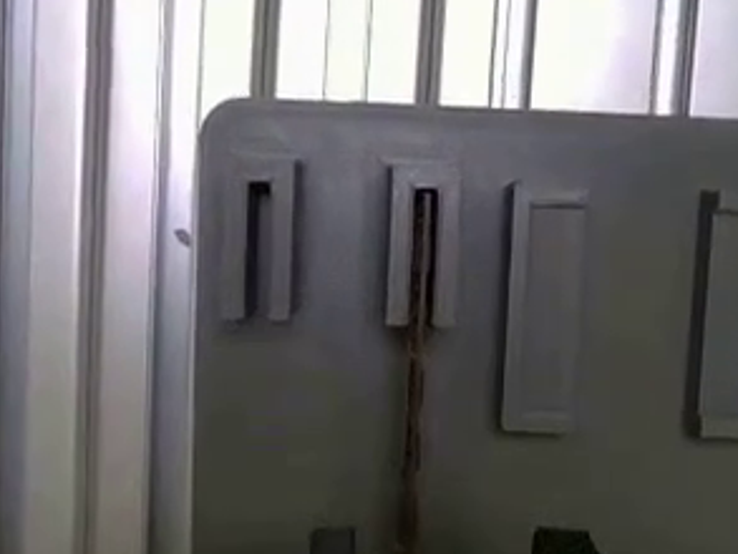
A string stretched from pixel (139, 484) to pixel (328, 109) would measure 4.1 in.
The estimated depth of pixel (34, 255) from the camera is 9.6 in.
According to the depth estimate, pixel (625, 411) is 9.5 in from the camera.
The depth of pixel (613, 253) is 9.3 in.
